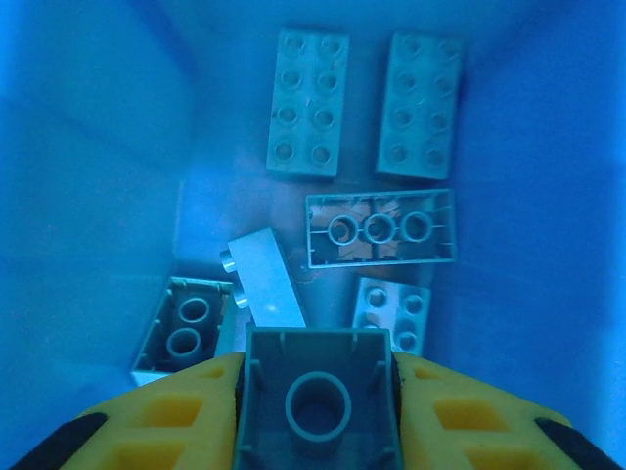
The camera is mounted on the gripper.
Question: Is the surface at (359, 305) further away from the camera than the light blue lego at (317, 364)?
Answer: Yes.

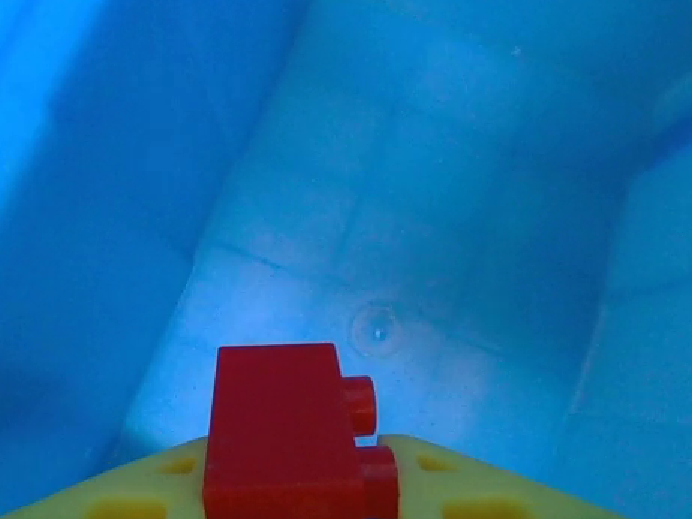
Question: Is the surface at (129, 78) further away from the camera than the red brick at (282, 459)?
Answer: Yes.

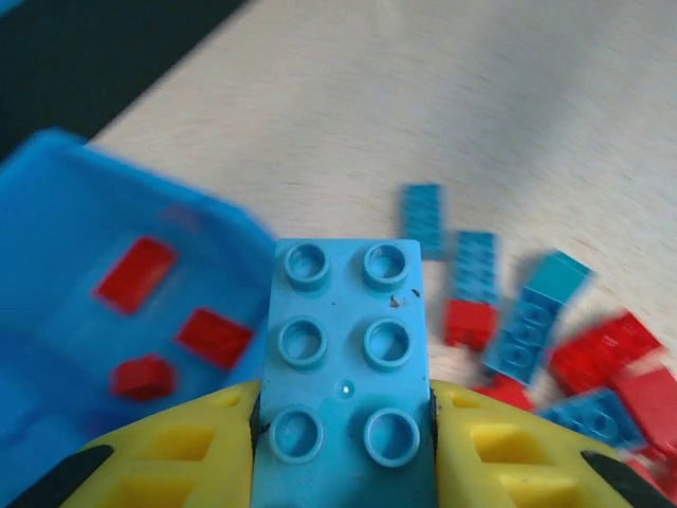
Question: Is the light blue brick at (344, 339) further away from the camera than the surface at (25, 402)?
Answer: No.

